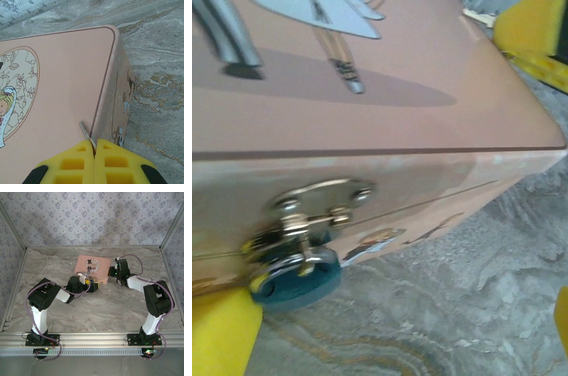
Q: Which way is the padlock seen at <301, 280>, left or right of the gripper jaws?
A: left
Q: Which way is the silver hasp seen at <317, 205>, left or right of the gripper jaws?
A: left
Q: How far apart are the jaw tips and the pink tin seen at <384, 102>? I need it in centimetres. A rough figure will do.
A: 6 cm
